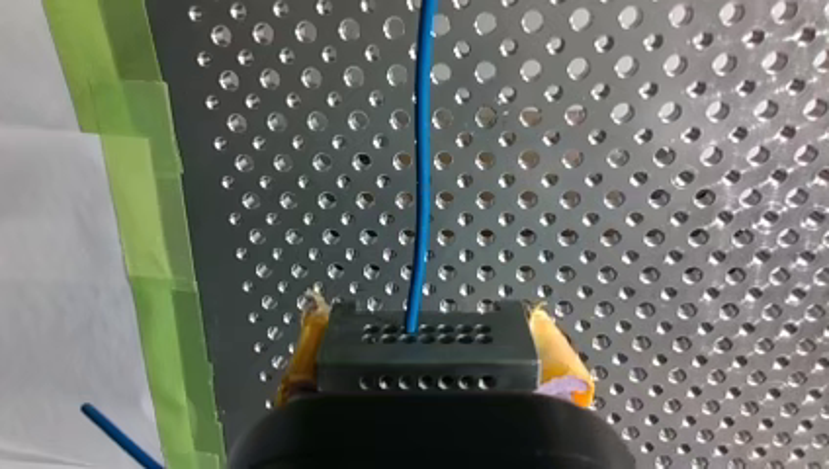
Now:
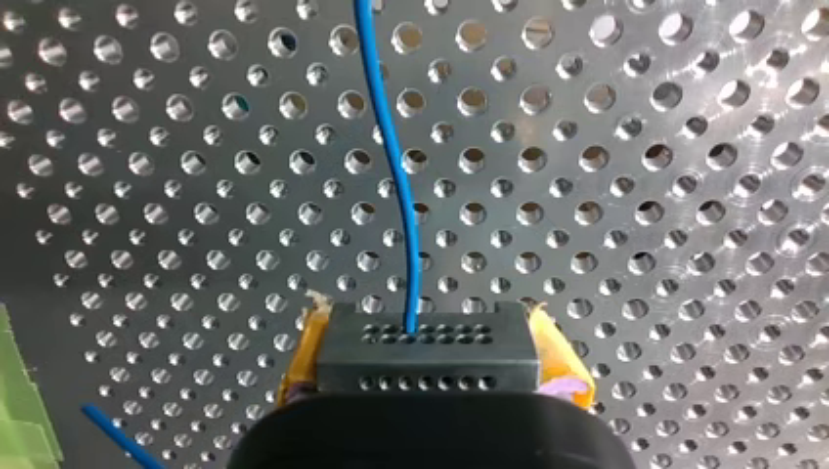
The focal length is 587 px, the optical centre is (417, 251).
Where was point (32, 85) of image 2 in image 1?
[268, 219]
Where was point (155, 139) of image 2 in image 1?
[347, 256]
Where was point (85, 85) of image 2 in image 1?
[305, 221]
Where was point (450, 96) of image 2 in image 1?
[553, 234]
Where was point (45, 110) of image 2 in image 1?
[275, 236]
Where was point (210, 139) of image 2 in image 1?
[385, 256]
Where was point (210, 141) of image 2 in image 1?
[385, 258]
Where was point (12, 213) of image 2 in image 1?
[234, 302]
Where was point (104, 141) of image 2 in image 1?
[311, 256]
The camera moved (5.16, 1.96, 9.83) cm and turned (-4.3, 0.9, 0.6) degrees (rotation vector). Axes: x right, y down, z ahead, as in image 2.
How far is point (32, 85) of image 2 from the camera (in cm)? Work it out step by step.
Same point in image 1: (268, 219)
Lens distortion: small
Corrected for the turn = (268, 219) rotated by (4.3, -0.9, -0.6) degrees = (257, 176)
Parallax in x = 257 - 32 = 225 px
Pixels from centre = 257 - 417 = -160 px
Depth = (focal length * move right - pixels from centre * move ahead) / parallax = (587 * 5.16 - (-160) * 9.83) / 225 = (3028.92 - (-1572.8)) / 225 = 4601.72 / 225 = 20.5 cm
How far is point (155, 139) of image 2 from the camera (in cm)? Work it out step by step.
Same point in image 1: (347, 256)
Lens distortion: small
Corrected for the turn = (347, 256) rotated by (4.3, -0.9, -0.6) degrees = (337, 213)
Parallax in x = 337 - 155 = 182 px
Pixels from centre = 337 - 417 = -80 px
Depth = (focal length * move right - pixels from centre * move ahead) / parallax = (587 * 5.16 - (-80) * 9.83) / 182 = (3028.92 - (-786.4)) / 182 = 3815.32 / 182 = 21.0 cm
